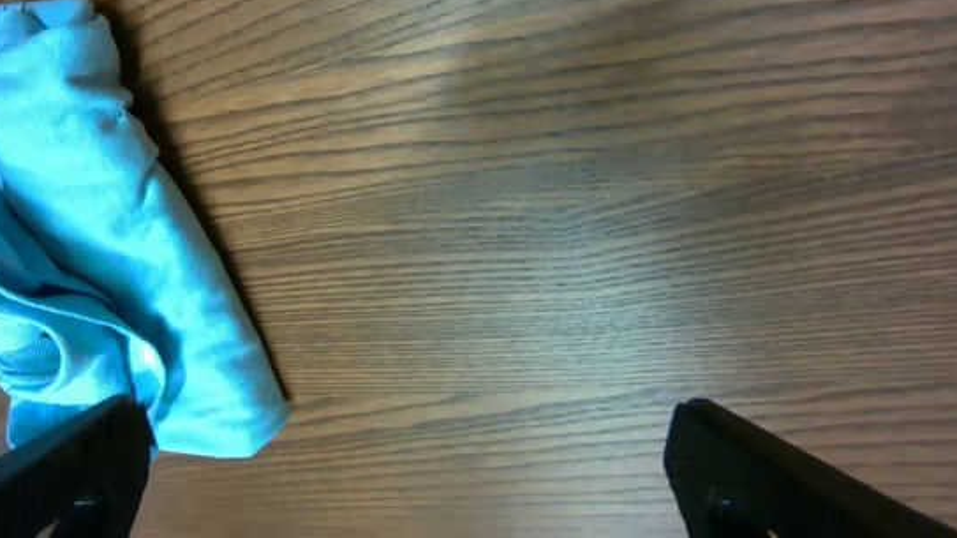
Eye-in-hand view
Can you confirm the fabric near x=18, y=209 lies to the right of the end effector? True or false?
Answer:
False.
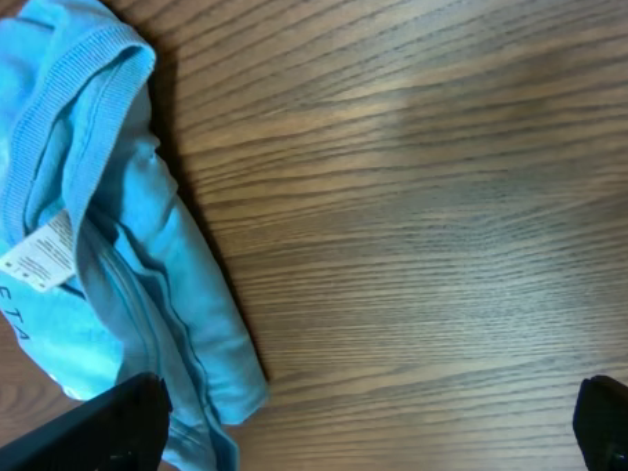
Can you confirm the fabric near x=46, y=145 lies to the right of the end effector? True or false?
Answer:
False.
